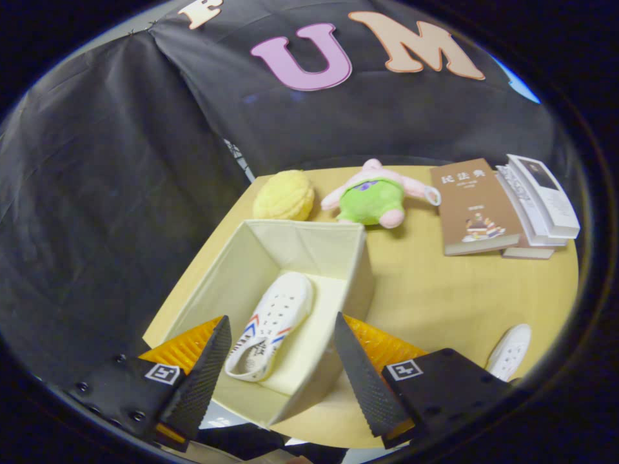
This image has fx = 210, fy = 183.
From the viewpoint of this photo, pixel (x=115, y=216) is 46cm away.
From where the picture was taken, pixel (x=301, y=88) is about 57cm away.
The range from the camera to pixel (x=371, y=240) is 43cm.
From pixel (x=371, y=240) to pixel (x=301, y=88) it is 62cm.
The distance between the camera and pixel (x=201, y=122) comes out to 71cm.
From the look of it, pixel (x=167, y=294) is 62cm from the camera.
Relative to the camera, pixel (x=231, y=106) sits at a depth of 67cm.
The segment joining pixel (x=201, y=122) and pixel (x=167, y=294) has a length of 82cm.
